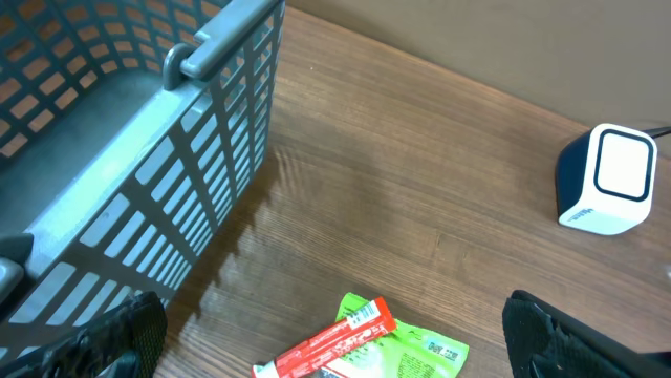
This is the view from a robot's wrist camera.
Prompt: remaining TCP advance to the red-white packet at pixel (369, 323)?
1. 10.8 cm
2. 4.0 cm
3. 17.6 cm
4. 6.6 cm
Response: 3

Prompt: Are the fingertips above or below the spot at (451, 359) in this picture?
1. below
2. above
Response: 2

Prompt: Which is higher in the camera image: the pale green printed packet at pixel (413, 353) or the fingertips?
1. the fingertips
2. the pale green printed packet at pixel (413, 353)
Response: 1

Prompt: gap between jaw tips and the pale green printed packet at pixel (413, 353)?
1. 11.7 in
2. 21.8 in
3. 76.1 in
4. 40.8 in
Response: 1

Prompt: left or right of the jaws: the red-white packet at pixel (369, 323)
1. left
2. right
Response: 2

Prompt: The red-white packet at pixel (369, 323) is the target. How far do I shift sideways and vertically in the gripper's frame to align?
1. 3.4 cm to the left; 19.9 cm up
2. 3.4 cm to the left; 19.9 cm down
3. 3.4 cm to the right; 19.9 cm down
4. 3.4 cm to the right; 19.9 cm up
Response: 3

